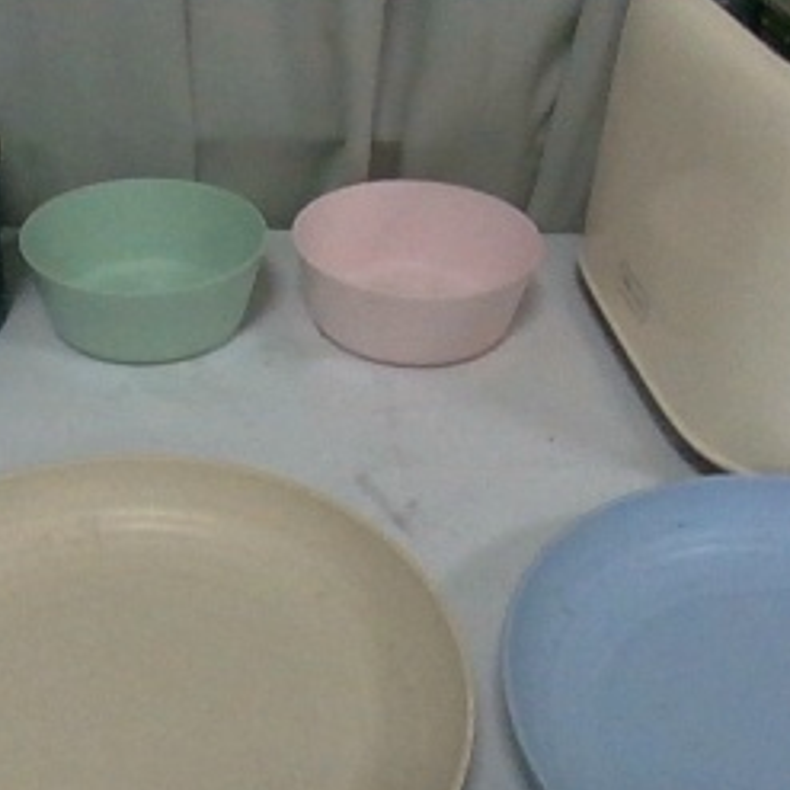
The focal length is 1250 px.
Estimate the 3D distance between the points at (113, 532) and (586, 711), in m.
0.185
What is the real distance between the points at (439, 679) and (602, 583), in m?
0.088
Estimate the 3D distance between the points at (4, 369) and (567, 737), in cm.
31.5
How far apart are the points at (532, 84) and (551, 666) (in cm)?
33.0
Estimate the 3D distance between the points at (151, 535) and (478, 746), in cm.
15.7
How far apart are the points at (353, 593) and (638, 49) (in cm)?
29.8
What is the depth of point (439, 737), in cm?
38.5
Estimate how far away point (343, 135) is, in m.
0.649
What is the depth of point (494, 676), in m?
0.404
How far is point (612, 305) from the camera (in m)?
0.587
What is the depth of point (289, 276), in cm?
63.0
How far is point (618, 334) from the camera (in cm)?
58.2
